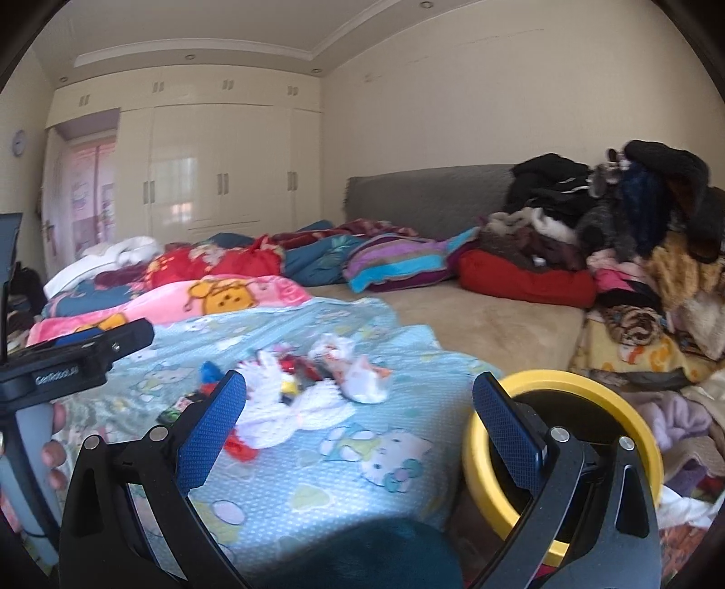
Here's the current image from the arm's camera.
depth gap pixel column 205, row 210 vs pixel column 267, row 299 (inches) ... 65.6
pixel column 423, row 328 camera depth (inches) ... 20.4
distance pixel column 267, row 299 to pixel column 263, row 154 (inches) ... 101.5
